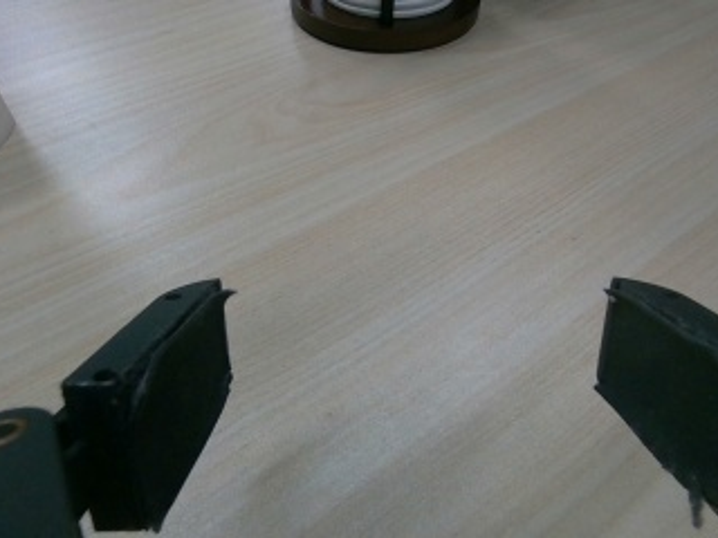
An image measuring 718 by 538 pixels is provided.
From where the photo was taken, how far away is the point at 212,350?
89 millimetres

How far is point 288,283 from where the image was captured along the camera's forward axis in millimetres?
158

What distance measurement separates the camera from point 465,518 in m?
0.114

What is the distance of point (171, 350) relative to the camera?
0.244ft

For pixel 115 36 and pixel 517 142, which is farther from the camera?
pixel 115 36

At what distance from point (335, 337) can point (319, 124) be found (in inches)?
4.21

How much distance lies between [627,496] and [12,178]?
231mm

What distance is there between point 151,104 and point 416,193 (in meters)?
0.129

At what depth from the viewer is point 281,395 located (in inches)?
5.27

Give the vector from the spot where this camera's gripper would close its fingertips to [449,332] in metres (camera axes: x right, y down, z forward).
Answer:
(0.014, 0.012, 0.033)

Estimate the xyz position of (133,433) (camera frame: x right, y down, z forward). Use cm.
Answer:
(-3.0, 2.2, 6.5)

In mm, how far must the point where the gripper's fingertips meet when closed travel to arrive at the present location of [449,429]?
39

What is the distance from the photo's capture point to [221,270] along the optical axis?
0.530ft

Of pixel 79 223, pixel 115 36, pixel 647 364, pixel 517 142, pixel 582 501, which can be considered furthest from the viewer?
pixel 115 36

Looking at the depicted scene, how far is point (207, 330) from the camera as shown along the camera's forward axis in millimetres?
87

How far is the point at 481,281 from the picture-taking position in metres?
0.158

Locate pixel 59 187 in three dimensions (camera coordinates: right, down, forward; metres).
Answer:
(-0.113, -0.031, 0.187)

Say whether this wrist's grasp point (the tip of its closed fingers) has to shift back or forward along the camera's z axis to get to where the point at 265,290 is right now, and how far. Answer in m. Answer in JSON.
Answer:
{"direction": "forward", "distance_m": 0.043}

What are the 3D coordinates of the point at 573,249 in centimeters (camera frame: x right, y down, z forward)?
(7.5, -0.7, 16.6)

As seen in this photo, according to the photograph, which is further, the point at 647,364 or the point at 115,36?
the point at 115,36

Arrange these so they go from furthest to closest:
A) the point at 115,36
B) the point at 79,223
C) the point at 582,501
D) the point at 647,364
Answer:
the point at 115,36, the point at 79,223, the point at 582,501, the point at 647,364

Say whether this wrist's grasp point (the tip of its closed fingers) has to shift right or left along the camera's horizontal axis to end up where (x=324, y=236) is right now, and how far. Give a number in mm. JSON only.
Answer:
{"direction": "left", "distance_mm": 26}

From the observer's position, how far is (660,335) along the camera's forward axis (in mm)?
77

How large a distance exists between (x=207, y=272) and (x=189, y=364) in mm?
85

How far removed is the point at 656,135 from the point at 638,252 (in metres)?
0.075

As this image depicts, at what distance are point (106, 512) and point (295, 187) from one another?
0.446 ft

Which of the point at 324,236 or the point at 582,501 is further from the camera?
the point at 324,236
